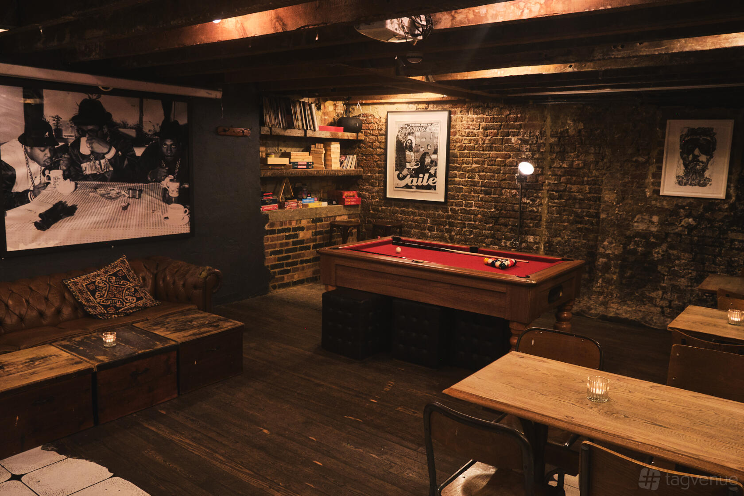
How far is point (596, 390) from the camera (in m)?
1.956
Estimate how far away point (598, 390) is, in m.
1.956
